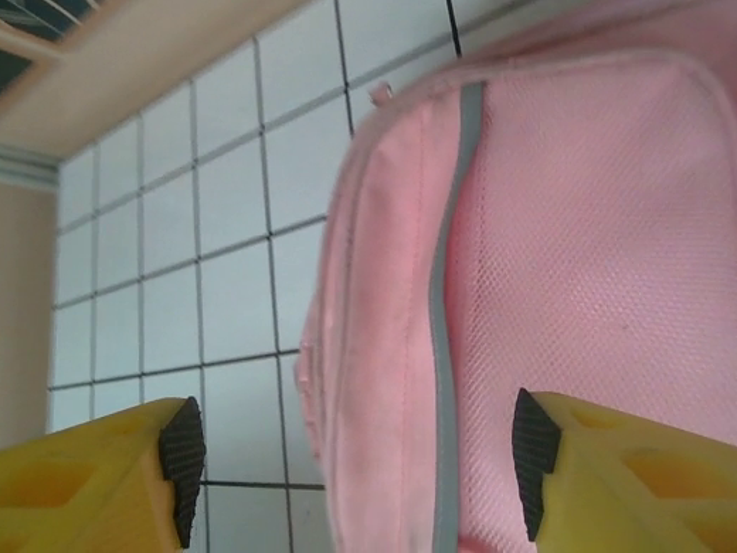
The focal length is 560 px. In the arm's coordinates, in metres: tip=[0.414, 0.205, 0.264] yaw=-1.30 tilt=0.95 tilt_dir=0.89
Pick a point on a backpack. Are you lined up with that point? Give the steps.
Backpack: at (563, 216)
Spot straight below the gripper: (590, 391)
Error right in the image ≈ -0.002 m
Error up in the image ≈ 0.062 m
Image right, in the arm's axes = (cos(yaw), sin(yaw)) = (cos(-1.30), sin(-1.30)) = (0.267, -0.964)
Image up, in the arm's axes = (-sin(yaw), cos(yaw)) = (0.964, 0.267)
Move = error right · image right + error up · image up = -0.002 · (0.267, -0.964) + 0.062 · (0.964, 0.267) = (0.059, 0.018) m
Target = tip + move = (0.414, 0.205) + (0.059, 0.018) = (0.473, 0.223) m
Length of the move = √(0.059² + 0.018²) = 0.062 m
Lined up (within 0.02 m)? 0.062 ≥ 0.02, so no
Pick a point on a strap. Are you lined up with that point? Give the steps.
Strap: at (447, 523)
Spot straight below the gripper: (590, 391)
Error right in the image ≈ -0.053 m
Error up in the image ≈ -0.046 m
Image right, in the arm's axes = (cos(yaw), sin(yaw)) = (cos(-1.30), sin(-1.30)) = (0.267, -0.964)
Image up, in the arm's axes = (-sin(yaw), cos(yaw)) = (0.964, 0.267)
Move = error right · image right + error up · image up = -0.053 · (0.267, -0.964) + (-0.046) · (0.964, 0.267) = (-0.058, 0.039) m
Target = tip + move = (0.414, 0.205) + (-0.058, 0.039) = (0.356, 0.244) m
Length of the move = √((-0.058)² + 0.039²) = 0.070 m
Lined up (within 0.02 m)? 0.070 ≥ 0.02, so no
